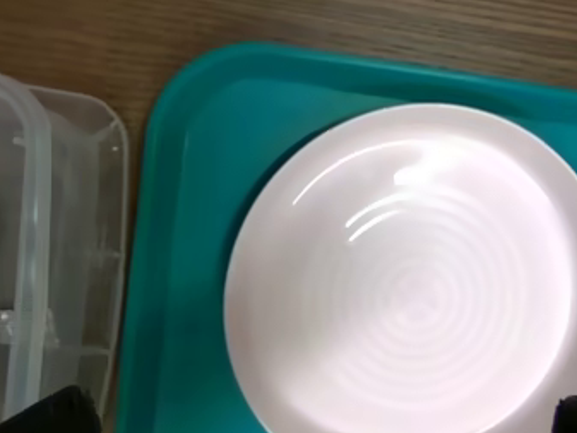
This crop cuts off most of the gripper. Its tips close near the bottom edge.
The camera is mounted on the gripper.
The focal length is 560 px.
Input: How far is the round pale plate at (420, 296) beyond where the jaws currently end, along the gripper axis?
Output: Around 15.8 centimetres to go.
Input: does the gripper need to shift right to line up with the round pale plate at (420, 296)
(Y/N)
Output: Y
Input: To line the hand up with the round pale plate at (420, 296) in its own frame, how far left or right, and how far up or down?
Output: It's 4.6 centimetres to the right and 8.2 centimetres down.
